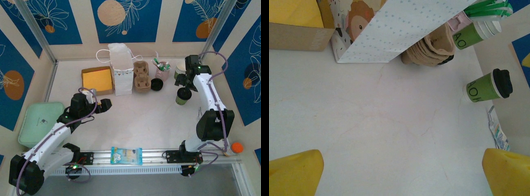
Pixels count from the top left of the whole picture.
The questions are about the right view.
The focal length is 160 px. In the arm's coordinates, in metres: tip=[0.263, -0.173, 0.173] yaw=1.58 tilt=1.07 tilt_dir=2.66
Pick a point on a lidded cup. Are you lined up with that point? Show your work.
Lidded cup: pixel (487, 85)
Where the gripper would land if lowered vertically: (321, 165)
Offset right in the image ≈ 0.383 m
Offset up in the image ≈ 0.212 m
Image right, in the arm's axes = (cos(yaw), sin(yaw)) = (cos(1.58), sin(1.58)) = (-0.009, 1.000)
Image up, in the arm's axes = (-sin(yaw), cos(yaw)) = (-1.000, -0.009)
Move = offset right × image right + offset up × image up = 0.383 × (-0.009, 1.000) + 0.212 × (-1.000, -0.009) = (-0.215, 0.381) m
Target = tip + move = (0.263, -0.173) + (-0.215, 0.381) = (0.048, 0.208) m
Distance to move = √((-0.215)² + 0.381²) = 0.437 m
Lined up (within 0.02 m)? 0.437 ≥ 0.02, so no
